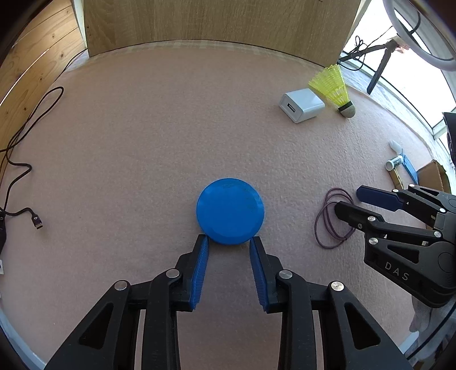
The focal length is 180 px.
**Suppose the yellow shuttlecock moved straight down the image without any sideways drift. Would it end up in the left half of the frame?
a) yes
b) no**
b)

**Would moving the blue disc a bit to the right, as the camera sees it, bring it sideways closer to the yellow shuttlecock?
a) yes
b) no**
a)

**If the lens is focused on the yellow shuttlecock, should I tell the photographer to turn the focus farther or nearer to sharpen the blue disc?
a) nearer
b) farther**
a)

**If a radar at the camera scanned the scene, which of the blue disc or the yellow shuttlecock would give the longer echo delay?
a) the blue disc
b) the yellow shuttlecock**
b)

